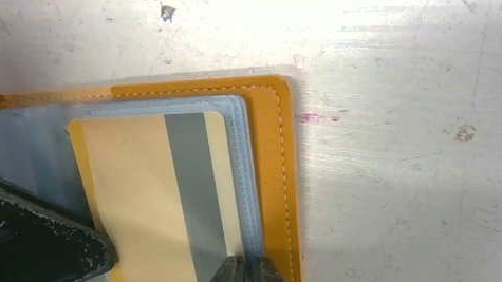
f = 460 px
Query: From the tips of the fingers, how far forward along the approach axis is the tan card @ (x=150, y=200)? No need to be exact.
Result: Around 2 centimetres
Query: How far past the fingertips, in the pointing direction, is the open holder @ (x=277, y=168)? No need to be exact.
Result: Around 2 centimetres
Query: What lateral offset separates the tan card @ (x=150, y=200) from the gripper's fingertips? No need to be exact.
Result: Left 3 centimetres
